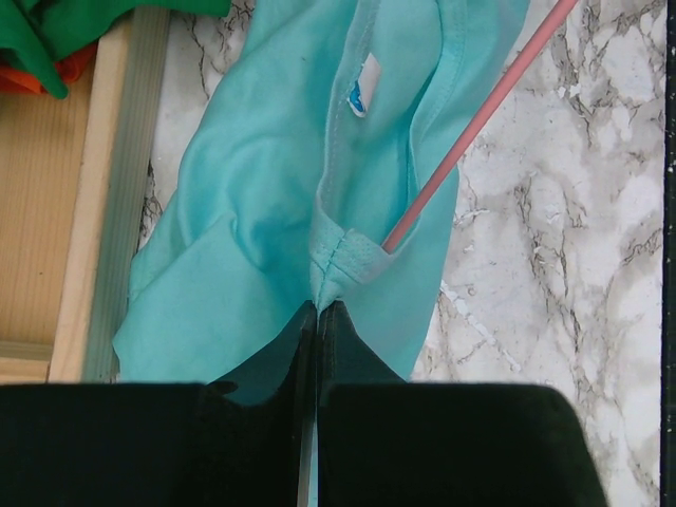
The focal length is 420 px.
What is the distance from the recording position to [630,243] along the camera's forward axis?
11.94 inches

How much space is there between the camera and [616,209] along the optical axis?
0.304m

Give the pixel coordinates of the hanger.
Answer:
[475,117]

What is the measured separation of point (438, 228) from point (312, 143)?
8.8 centimetres

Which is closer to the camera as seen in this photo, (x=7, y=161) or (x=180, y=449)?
(x=180, y=449)

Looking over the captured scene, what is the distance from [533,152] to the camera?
0.985 ft

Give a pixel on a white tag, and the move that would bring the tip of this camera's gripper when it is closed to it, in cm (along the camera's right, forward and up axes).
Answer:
[364,89], offset (1.9, 6.9, 10.8)

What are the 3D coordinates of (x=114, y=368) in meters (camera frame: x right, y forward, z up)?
(-0.141, 0.254, -0.067)

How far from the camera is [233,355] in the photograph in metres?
0.218

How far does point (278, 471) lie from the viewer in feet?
0.197

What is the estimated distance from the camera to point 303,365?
0.087 meters

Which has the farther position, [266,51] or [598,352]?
[598,352]

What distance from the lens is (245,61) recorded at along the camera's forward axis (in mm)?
231

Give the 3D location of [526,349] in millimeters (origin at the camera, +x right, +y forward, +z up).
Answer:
(131, 291, -64)

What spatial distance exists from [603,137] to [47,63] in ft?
1.196

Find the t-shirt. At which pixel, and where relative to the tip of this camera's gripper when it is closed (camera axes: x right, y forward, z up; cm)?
[265,211], offset (-3.4, 7.5, 4.4)

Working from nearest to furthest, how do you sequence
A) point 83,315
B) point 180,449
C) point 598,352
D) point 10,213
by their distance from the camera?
1. point 180,449
2. point 83,315
3. point 10,213
4. point 598,352

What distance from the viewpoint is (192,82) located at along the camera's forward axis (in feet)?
0.922

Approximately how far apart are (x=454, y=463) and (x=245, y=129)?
22.4 centimetres

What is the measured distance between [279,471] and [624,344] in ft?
1.058
